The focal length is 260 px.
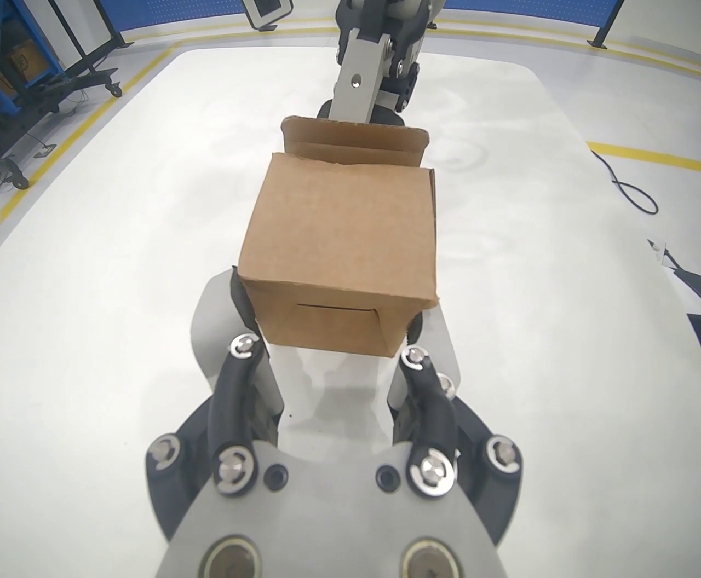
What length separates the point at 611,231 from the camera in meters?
0.216

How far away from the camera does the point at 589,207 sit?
23.2cm

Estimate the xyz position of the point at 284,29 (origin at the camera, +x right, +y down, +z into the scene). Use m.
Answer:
(-0.453, -2.375, 2.210)

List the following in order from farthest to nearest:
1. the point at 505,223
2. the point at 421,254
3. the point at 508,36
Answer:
the point at 508,36 > the point at 505,223 > the point at 421,254

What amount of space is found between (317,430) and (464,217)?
0.671 ft

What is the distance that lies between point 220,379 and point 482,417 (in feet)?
0.472

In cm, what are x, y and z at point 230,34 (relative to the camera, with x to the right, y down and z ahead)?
(-96.3, -239.2, 224.4)

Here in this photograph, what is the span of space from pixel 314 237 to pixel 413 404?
0.070 metres

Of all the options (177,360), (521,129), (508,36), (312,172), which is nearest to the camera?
(312,172)

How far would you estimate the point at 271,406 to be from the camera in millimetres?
88

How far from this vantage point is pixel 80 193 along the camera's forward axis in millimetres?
248

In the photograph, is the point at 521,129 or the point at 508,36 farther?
the point at 508,36

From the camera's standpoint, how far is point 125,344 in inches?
6.68

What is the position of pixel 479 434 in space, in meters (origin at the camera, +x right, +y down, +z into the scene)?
(0.042, 0.041, 0.074)

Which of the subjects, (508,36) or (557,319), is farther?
(508,36)

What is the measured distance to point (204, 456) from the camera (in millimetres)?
71

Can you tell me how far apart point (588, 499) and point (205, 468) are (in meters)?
0.187

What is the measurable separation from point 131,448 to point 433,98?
0.462 meters

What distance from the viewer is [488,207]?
0.230 m

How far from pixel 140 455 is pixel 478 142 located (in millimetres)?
397

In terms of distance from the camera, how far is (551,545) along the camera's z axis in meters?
0.113

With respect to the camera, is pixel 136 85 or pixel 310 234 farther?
pixel 136 85

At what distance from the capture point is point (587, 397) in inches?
5.86
